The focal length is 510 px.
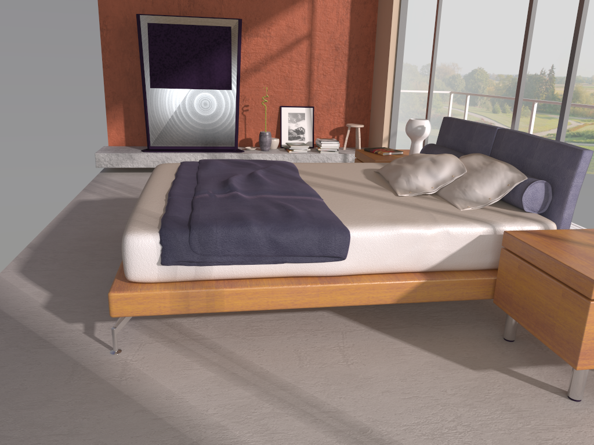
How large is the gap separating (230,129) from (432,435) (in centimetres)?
505

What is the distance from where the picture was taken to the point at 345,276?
8.46 feet

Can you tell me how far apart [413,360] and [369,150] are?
9.10 ft

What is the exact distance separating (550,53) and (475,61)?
2816 millimetres

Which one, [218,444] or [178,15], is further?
[178,15]

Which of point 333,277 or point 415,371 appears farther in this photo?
point 333,277

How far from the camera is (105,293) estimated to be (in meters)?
3.02

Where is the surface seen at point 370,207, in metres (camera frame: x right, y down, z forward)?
(0.41, -0.08, 2.86)

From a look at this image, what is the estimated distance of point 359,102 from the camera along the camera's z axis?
7.04 m

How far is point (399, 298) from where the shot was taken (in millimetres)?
2570

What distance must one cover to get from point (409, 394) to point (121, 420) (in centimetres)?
115

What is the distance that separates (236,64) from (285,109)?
95cm

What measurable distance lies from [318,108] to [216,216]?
477 centimetres

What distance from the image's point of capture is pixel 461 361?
7.92 feet

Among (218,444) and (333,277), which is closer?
(218,444)

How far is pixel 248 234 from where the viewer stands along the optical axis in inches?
93.5

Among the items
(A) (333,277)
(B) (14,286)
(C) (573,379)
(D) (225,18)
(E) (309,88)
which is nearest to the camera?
(C) (573,379)

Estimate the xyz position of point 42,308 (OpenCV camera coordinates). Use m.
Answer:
(-1.39, 0.47, 2.81)

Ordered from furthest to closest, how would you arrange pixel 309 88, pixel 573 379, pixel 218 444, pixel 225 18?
pixel 309 88 → pixel 225 18 → pixel 573 379 → pixel 218 444

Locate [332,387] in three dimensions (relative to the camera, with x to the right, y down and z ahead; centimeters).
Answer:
(15, 70, 219)

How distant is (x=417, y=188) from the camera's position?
3202 mm

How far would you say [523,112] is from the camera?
2108 cm

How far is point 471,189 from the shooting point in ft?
9.78
